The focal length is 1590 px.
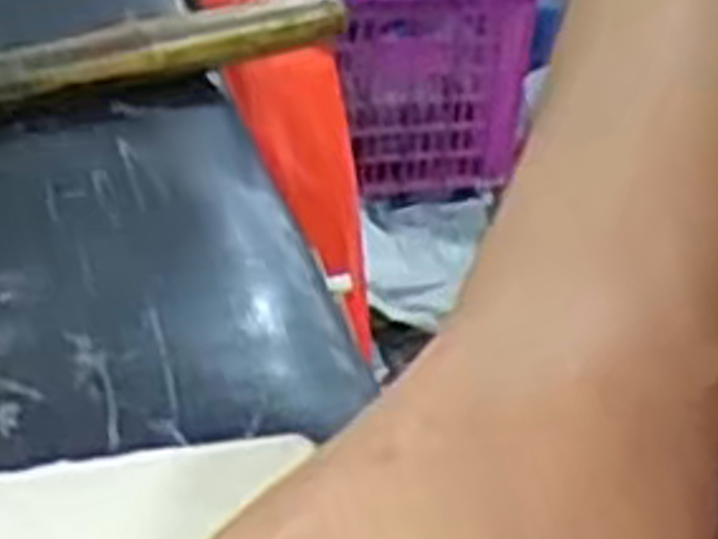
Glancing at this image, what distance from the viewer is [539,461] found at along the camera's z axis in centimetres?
17.0

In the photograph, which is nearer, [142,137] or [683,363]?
[683,363]

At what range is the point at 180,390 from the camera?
1.177ft

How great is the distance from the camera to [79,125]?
0.486 meters

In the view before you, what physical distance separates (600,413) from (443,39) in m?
2.073

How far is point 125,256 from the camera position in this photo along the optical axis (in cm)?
40.7

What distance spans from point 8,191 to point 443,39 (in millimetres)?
1812

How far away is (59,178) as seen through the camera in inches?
17.86

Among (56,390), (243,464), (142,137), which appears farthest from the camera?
(142,137)

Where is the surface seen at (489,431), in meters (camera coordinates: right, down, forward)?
(0.014, 0.018, 0.174)

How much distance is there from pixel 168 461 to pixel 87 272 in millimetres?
111

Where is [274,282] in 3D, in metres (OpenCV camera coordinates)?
(-0.023, 0.003, 0.430)

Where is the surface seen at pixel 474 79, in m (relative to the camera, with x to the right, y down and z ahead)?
(0.163, -0.269, 2.269)

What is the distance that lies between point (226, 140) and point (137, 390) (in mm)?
150

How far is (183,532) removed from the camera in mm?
287

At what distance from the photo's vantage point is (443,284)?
1.920 m

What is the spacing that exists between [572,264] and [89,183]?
0.906 feet

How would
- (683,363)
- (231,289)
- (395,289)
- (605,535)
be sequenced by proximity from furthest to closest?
(395,289) > (231,289) > (683,363) > (605,535)

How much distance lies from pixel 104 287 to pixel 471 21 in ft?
6.172

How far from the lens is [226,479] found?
0.978 feet

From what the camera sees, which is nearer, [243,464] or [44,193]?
[243,464]

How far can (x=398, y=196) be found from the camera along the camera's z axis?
2260 millimetres

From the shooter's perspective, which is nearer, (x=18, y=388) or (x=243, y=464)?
(x=243, y=464)
